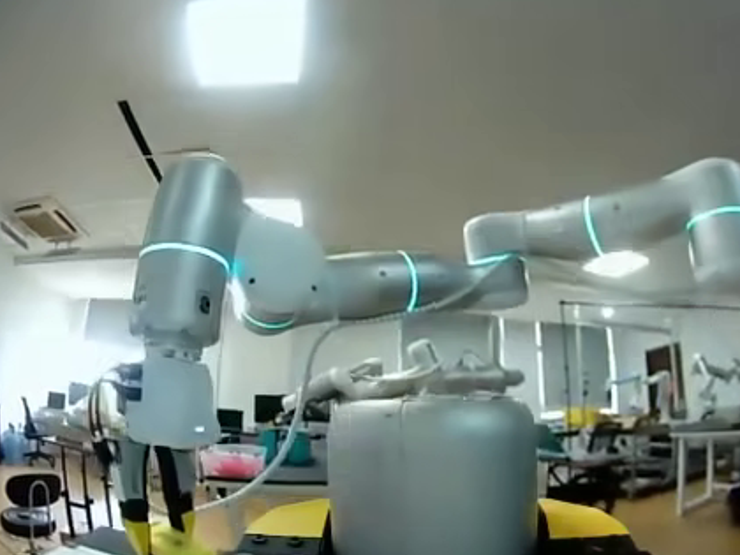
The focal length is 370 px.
Which has the lower depth value, pixel (355, 170) or pixel (219, 362)? Answer: pixel (355, 170)
How far do you reckon pixel (585, 499) is from pixel (355, 170) (m)? Digits only. Answer: 2.72
For this image, is pixel (585, 499) less than 3 meters away from the camera? Write 1 for yes and 0 for no. Answer: 1
Is pixel (511, 170) more than 3 meters from where the picture was taken? Write 1 for yes and 0 for no. Answer: 0
